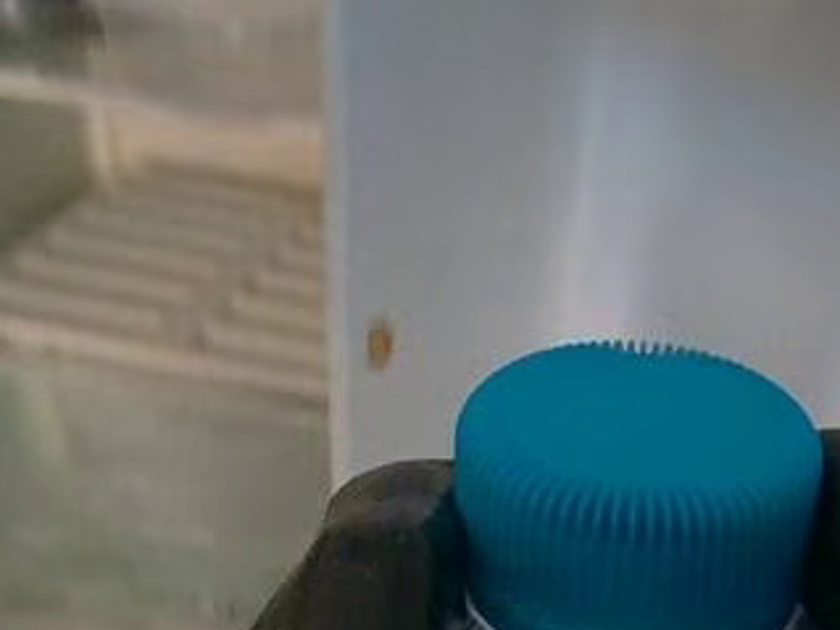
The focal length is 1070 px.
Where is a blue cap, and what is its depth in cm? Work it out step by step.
Location: (635, 481)
Endpoints: (462, 512), (812, 512)
Apparent size = 812 - 462 = 350 px
True size ≈ 2.7 cm
Depth = focal length * true size / apparent size = 1070 * 2.7 / 350 = 8.3 cm
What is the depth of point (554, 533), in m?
0.077
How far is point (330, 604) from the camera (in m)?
0.069
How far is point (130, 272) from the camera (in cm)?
67.2
